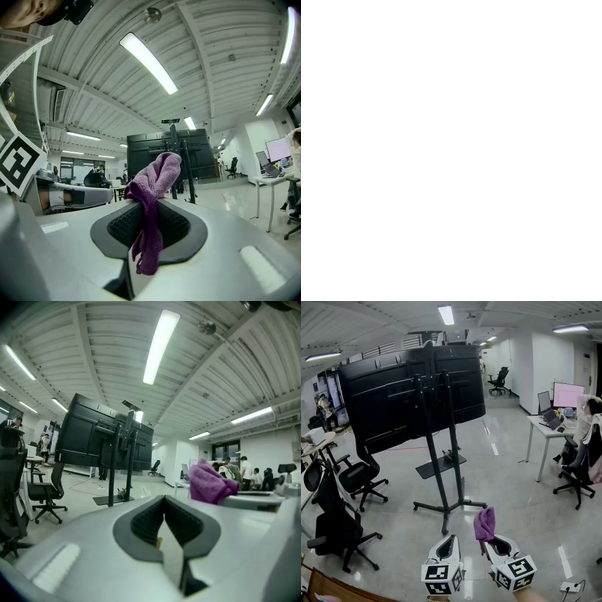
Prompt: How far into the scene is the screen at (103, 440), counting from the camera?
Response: The screen at (103, 440) sits about 2.9 ft away.

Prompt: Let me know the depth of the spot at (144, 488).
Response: Estimated at 11.5 ft.

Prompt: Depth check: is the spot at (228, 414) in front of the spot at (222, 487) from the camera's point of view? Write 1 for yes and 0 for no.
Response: 0

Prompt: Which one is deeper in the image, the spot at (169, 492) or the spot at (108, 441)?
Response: The farther one is the spot at (169, 492).

